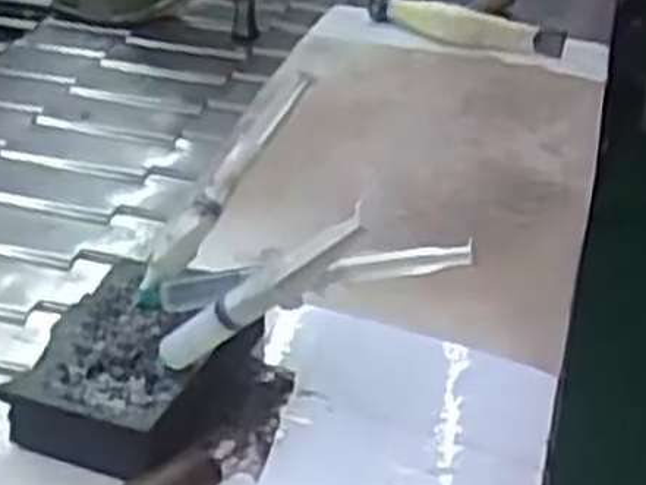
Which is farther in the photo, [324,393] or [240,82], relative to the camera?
[240,82]

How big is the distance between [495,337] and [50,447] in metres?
0.254

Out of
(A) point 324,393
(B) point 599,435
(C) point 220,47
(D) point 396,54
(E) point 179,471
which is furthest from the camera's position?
(B) point 599,435

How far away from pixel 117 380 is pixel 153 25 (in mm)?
652

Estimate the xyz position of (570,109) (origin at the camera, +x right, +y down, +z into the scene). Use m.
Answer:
(0.187, -0.101, 0.871)

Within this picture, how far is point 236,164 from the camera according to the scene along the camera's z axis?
22.85 inches

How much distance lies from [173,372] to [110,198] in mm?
359

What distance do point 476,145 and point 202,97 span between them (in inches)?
11.42

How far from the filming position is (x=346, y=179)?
771 millimetres

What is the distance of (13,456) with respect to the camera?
51.0 cm

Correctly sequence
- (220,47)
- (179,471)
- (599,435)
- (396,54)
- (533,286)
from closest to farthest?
(179,471)
(533,286)
(396,54)
(220,47)
(599,435)

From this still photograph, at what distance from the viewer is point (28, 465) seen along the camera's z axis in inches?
20.03

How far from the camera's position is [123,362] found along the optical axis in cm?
52.8

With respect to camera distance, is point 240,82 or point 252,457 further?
point 240,82

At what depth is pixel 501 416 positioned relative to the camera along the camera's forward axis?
562 mm

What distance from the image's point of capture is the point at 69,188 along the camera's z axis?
84.4cm

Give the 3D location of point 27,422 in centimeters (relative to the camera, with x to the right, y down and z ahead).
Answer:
(-13.5, 8.2, 50.6)

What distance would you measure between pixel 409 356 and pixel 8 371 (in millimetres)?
239

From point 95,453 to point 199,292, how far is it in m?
0.101

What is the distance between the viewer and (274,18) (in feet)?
3.818

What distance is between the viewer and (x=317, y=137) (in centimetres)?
77.4

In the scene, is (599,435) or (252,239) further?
(599,435)

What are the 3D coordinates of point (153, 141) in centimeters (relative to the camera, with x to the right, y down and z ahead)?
(-13.9, -8.3, 92.3)
